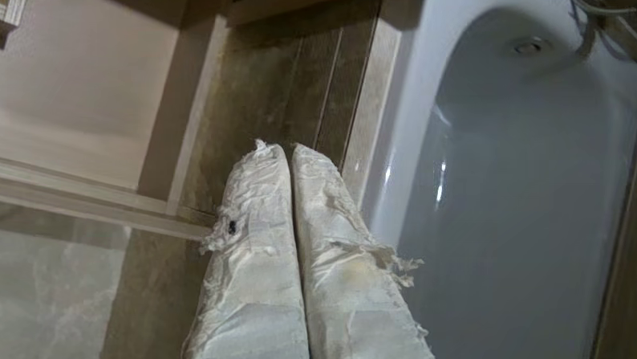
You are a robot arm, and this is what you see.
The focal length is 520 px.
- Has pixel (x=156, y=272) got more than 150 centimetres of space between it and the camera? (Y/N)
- N
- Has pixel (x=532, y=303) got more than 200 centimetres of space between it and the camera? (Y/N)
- N
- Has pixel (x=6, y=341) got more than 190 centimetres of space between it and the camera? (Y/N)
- N
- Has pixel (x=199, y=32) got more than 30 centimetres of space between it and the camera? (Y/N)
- Y
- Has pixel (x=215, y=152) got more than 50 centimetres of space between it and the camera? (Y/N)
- Y
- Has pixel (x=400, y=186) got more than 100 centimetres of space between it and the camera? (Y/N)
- N
